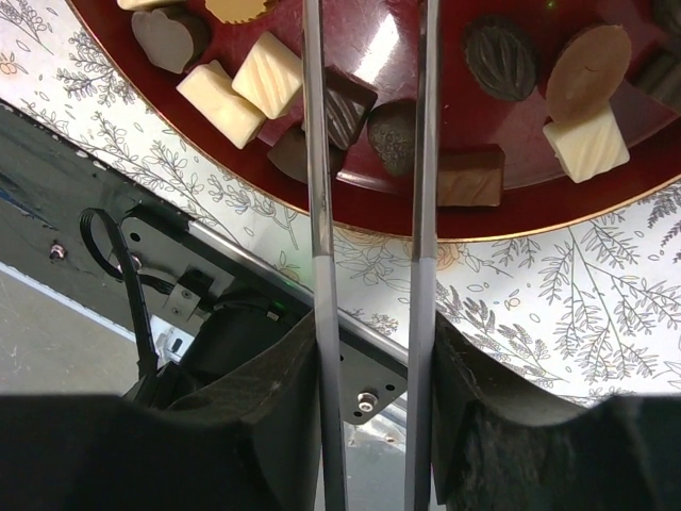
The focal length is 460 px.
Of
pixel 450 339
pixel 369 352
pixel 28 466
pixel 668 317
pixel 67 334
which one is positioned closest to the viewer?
pixel 28 466

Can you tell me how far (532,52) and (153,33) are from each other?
5.98 inches

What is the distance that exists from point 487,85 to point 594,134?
0.05m

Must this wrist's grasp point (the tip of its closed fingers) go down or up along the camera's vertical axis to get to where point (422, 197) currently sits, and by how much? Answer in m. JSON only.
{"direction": "up", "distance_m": 0.034}

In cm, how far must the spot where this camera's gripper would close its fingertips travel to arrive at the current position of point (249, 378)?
6.6

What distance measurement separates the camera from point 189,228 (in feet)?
0.90

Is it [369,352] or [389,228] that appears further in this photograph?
[369,352]

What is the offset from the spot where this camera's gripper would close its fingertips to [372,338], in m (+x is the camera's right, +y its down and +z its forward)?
(0.009, 0.032, 0.143)

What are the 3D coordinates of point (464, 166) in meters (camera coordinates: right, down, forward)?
(0.055, -0.039, 0.199)

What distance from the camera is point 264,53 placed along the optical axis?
0.618 ft

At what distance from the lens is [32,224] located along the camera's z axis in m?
0.29

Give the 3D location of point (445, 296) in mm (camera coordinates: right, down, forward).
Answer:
(60, 24, 260)

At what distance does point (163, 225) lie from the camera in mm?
273

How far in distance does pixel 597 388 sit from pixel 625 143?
0.537 ft

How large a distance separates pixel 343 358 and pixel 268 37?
18.9 cm

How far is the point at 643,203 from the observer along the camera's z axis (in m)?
0.20

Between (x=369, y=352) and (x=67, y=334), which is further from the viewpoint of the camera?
(x=67, y=334)

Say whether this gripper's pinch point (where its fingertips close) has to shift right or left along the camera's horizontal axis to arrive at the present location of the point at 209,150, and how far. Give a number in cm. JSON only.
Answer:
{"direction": "left", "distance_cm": 7.0}

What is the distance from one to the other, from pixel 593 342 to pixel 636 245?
6.8 cm

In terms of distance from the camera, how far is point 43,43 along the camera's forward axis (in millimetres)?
230

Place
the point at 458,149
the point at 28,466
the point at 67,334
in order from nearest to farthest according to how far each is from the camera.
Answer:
the point at 28,466, the point at 458,149, the point at 67,334

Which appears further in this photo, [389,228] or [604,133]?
[389,228]

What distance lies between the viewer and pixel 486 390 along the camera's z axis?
8.0 centimetres

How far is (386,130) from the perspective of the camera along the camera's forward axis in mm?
194

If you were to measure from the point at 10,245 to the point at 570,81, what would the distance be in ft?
1.10

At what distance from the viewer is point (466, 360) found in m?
0.10

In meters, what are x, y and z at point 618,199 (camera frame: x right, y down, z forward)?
(0.114, -0.023, 0.178)
